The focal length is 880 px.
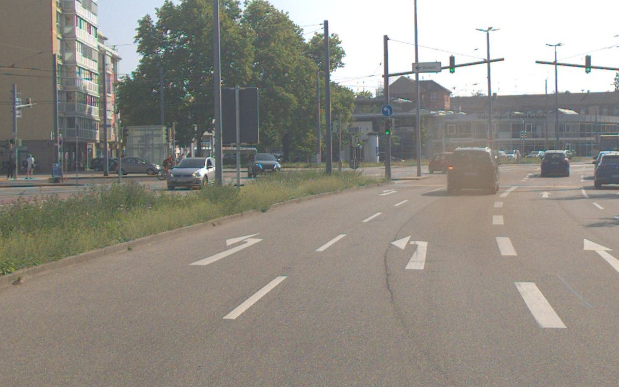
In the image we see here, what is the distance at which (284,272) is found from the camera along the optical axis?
11552mm

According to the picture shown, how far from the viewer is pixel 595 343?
716 cm

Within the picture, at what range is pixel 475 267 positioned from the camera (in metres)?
11.9

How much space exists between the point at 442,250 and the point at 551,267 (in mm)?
2559

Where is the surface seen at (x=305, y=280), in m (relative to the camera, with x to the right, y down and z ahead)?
(-0.05, 1.01, 10.75)

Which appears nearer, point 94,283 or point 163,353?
point 163,353

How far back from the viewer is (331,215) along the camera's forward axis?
21.4 meters

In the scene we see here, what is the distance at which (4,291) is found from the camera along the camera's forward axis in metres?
9.85

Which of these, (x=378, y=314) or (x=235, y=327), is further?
(x=378, y=314)

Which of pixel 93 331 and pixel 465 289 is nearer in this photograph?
pixel 93 331

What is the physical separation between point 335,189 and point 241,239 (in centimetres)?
1621

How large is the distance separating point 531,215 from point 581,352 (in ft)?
50.9

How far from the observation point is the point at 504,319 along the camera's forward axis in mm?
8251

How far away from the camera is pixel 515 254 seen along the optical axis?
44.8 feet

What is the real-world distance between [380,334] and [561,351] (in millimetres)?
1525

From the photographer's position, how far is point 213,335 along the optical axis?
24.8ft

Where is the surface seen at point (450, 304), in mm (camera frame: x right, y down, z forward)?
(1454, 1091, 9040)

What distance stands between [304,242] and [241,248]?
141 cm

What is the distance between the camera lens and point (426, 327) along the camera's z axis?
7.89 m

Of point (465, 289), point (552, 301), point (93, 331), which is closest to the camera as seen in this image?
point (93, 331)

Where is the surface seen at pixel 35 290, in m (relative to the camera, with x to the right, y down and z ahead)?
(-3.02, 1.02, 10.05)

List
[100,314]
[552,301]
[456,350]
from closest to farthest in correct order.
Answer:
1. [456,350]
2. [100,314]
3. [552,301]

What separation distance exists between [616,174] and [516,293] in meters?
30.8
